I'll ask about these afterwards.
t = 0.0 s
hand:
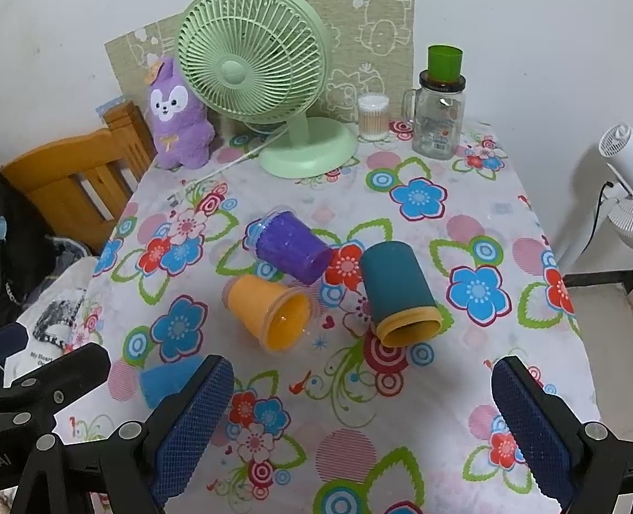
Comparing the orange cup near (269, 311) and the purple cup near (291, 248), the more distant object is the purple cup.
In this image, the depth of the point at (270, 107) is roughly 0.409 m.
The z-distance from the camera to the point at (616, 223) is 0.513 m.
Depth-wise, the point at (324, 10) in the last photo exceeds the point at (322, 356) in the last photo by 0.111 m.
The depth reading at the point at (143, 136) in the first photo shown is 0.642 m.
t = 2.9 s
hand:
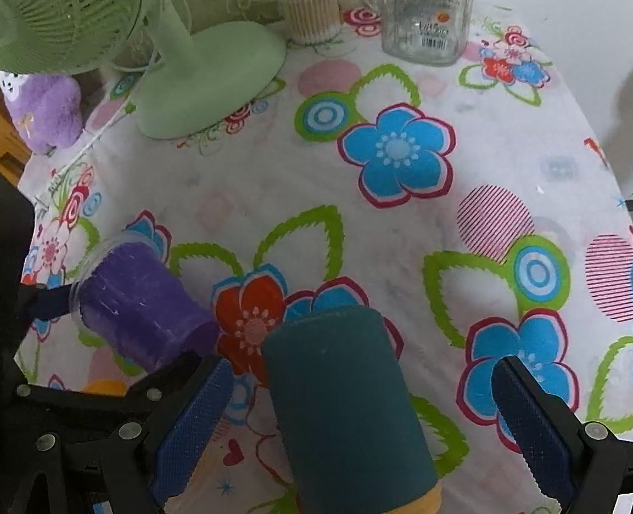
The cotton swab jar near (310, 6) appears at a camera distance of 0.259 m.
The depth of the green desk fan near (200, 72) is 0.286 m.
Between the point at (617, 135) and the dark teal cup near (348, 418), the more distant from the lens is the point at (617, 135).
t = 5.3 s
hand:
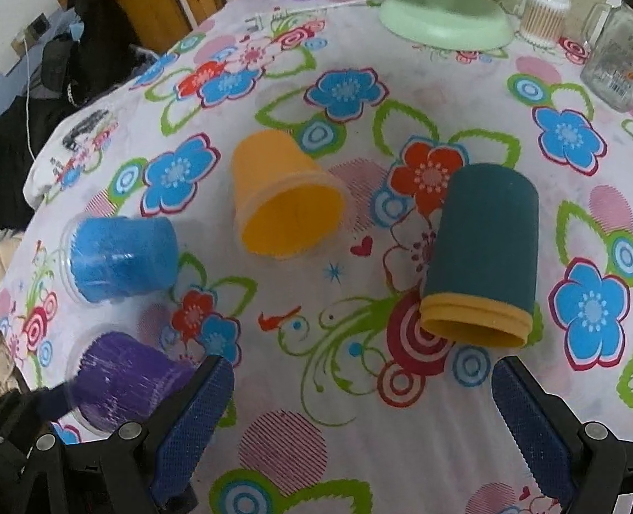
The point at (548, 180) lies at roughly 0.228 m from the camera.
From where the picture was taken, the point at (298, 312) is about 0.226 m away.
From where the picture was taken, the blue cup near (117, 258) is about 0.208 m away.
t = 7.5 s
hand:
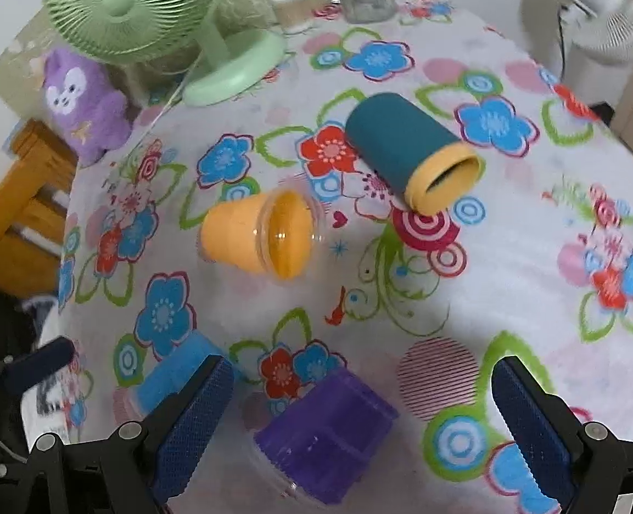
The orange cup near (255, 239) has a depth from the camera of 0.222 m.
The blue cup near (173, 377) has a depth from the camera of 0.213 m.
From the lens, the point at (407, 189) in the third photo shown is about 0.246 m away.
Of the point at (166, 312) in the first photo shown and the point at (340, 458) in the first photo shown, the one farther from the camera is the point at (166, 312) in the first photo shown.
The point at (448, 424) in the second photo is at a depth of 0.161 m.
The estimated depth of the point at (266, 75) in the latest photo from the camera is 0.414 m.
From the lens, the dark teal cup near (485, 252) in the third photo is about 0.164 m away.
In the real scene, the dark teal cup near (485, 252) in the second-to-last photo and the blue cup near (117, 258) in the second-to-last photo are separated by 0.234 m, point to point.
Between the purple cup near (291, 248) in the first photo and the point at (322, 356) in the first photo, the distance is 0.125 m.
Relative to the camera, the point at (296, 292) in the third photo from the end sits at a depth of 0.209 m.
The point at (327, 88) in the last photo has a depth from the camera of 0.363 m.
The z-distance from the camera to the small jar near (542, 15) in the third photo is 0.259 m.
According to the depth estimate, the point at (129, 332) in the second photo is 0.162 m from the camera.
